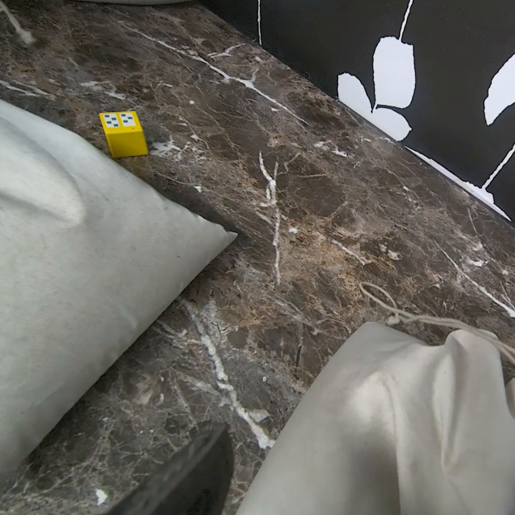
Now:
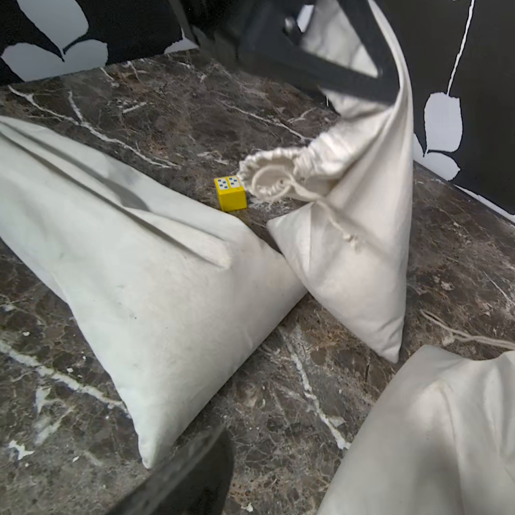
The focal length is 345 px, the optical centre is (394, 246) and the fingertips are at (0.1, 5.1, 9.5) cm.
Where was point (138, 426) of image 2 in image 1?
out of view
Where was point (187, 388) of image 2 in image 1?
[26, 392]
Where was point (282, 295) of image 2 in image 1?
[178, 256]
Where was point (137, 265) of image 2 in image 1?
out of view
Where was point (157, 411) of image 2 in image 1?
out of view
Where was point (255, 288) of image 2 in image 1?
[130, 250]
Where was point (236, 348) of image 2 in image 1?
[110, 330]
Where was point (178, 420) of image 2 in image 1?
[18, 436]
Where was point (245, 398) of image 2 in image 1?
[135, 394]
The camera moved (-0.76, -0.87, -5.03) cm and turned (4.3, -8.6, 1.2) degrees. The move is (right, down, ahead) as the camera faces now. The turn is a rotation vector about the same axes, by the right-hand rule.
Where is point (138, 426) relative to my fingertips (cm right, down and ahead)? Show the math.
Same point in image 1: out of view, so can't triangulate
Depth ≈ 23.7 cm
Right of the camera ≈ -17.7 cm
Down from the camera ≈ 11.5 cm
From the fingertips = (right, down, depth) − fingertips = (-17.7, 11.5, 23.7) − (0.1, 5.1, 9.5) = (-17.8, 6.4, 14.2) cm
Would closing now pinch that exact spot? no
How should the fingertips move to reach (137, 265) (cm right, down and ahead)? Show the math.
Same point in image 1: out of view, so can't triangulate
Depth ≈ 24.3 cm
Right of the camera = (x − centre x) × depth ÷ focal length = (137 − 394) × 24.3 ÷ 345 = -18.1 cm
Down from the camera = (y − centre y) × depth ÷ focal length = (265 − 246) × 24.3 ÷ 345 = 1.3 cm
From the fingertips = (right, down, depth) − fingertips = (-18.1, 1.3, 24.3) − (0.1, 5.1, 9.5) = (-18.2, -3.8, 14.8) cm
Would closing now pinch that exact spot? no
